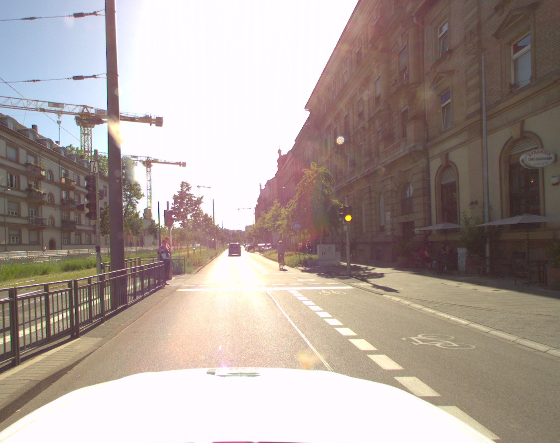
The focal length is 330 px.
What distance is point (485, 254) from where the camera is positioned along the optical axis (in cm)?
1432

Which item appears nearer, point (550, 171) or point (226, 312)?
point (226, 312)

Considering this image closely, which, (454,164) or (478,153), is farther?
(454,164)

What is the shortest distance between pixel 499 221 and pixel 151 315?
470 inches

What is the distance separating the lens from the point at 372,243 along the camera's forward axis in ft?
84.7

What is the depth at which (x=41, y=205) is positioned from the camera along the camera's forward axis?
37.8 m

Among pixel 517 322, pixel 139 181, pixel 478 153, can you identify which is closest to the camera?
pixel 517 322

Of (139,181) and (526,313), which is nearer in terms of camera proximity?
(526,313)

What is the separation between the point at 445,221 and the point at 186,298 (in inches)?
562

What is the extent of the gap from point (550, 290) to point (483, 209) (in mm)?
5490

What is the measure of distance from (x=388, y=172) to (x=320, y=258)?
22.8ft

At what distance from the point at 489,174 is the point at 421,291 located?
7343 mm

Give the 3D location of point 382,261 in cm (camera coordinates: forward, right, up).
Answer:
(2287, 655, -269)

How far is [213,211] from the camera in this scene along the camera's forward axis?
58529mm

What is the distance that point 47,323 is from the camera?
4.15 m

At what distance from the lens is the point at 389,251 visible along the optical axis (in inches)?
897

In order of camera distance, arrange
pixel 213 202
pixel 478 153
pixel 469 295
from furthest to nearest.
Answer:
pixel 213 202, pixel 478 153, pixel 469 295

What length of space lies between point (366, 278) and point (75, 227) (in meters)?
48.9

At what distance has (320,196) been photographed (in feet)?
80.1

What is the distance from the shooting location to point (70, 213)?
45.8 m

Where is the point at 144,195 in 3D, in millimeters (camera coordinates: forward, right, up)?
(72750, -32050, 5912)

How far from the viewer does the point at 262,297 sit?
921 cm

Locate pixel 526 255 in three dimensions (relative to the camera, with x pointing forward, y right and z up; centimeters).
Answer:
(1312, 860, -126)
